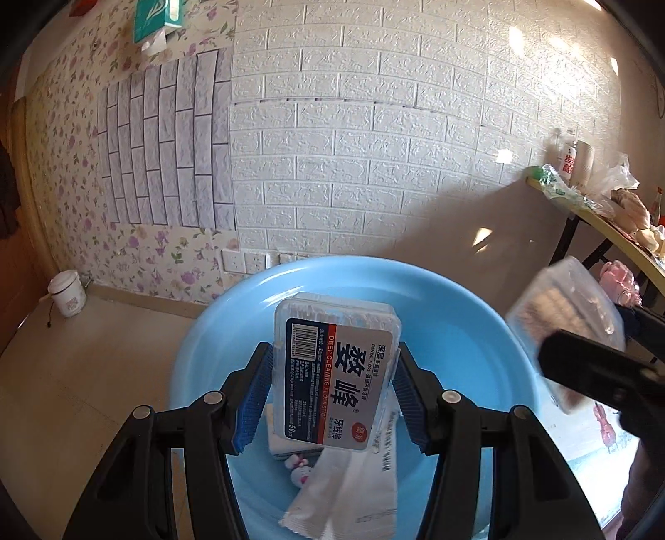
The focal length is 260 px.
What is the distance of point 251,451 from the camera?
0.156 m

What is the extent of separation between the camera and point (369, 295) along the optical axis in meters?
0.255

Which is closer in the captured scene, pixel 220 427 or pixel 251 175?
pixel 220 427

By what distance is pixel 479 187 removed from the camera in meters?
0.618

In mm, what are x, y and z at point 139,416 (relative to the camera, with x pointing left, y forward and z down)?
(62, 56, 44)

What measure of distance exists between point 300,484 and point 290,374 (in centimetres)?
10.7

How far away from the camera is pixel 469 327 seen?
203mm

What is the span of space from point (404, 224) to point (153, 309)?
46.73 inches

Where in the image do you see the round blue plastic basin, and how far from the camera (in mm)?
[456,332], 212 mm

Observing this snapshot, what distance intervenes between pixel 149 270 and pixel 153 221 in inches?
10.21

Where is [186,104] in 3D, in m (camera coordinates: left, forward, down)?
(0.430, 0.530, -0.526)

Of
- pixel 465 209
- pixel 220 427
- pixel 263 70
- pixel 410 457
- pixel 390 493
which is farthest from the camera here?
pixel 465 209

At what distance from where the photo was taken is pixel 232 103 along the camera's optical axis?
538 millimetres

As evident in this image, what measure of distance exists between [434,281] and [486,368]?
0.098 m

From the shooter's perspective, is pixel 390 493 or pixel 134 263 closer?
pixel 390 493

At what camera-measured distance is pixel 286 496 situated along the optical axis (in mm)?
129

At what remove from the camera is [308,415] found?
10.6 centimetres

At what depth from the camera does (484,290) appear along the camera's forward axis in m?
0.817
